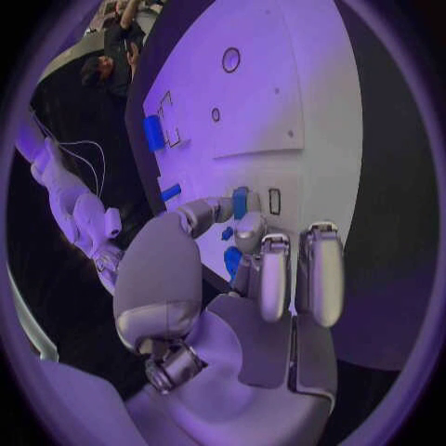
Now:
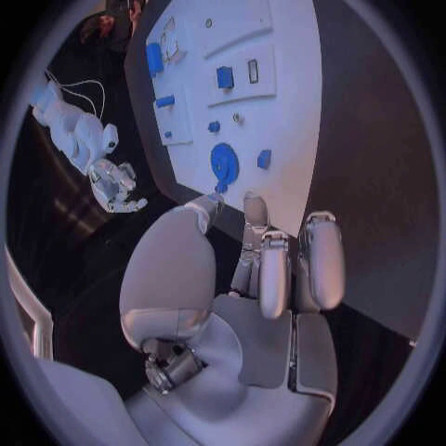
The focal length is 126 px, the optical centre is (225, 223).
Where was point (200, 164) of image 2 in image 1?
[211, 252]
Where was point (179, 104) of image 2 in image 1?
[187, 194]
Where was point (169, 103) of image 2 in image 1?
[175, 193]
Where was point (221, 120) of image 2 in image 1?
[235, 228]
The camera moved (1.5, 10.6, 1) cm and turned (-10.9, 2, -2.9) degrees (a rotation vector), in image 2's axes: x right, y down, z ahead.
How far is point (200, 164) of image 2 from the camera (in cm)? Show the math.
In image 1: (211, 252)
Lens distortion: too large to triangulate
Estimated depth ≈ 28.0 cm
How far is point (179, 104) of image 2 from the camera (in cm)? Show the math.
In image 1: (187, 194)
Lens distortion: too large to triangulate
Estimated depth ≈ 20.6 cm
